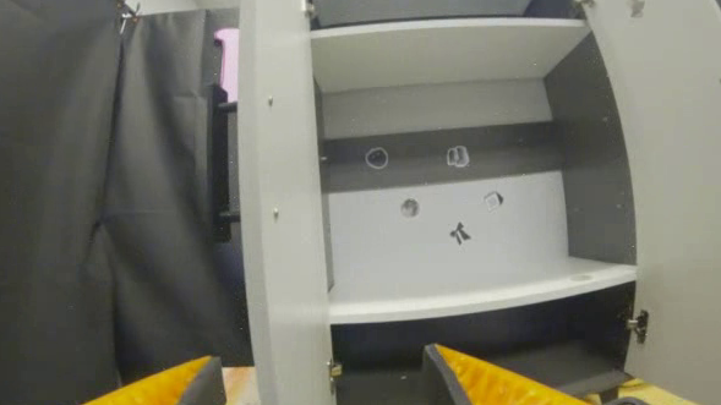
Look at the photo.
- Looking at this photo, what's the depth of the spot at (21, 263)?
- It's 68.4 cm away.
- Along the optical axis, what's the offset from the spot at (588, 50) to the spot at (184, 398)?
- Depth difference is -45.6 cm.
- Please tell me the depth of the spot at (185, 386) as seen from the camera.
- Maybe 12.0 cm.
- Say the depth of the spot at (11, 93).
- Depth: 65.5 cm.
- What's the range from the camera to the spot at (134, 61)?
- Roughly 100.2 cm from the viewpoint.
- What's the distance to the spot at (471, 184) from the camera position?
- The camera is 76.6 cm from the spot at (471, 184).
